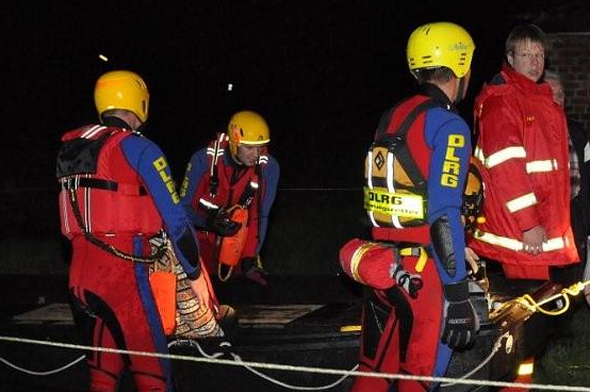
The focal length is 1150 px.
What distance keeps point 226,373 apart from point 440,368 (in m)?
1.02

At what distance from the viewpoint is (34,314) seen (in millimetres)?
7000

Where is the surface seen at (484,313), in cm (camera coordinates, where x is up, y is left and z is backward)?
(-53, -85, -513)

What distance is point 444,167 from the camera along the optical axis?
4.68 m

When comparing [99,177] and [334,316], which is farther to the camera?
[334,316]

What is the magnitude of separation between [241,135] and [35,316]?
6.19 feet

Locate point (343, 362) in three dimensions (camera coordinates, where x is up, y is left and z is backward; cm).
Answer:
(-75, -22, -519)

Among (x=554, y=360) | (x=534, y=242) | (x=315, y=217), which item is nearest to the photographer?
(x=534, y=242)

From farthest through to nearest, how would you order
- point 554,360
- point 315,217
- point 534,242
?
point 315,217 > point 554,360 > point 534,242

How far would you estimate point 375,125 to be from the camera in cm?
2713

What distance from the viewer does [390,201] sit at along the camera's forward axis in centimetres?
483

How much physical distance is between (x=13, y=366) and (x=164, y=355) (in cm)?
111

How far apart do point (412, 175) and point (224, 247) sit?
132 inches

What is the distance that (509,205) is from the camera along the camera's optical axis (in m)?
6.06

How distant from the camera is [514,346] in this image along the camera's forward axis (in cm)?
527

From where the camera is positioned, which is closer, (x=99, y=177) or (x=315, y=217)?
(x=99, y=177)

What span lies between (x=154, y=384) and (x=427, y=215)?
4.85 ft

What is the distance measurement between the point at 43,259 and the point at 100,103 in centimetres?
790

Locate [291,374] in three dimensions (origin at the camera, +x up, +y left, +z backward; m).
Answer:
(-0.80, 0.02, -5.17)

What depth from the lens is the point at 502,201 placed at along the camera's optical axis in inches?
242

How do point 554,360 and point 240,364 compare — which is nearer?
point 240,364

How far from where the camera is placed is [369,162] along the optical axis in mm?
4932

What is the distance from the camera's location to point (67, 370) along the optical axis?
5496 mm
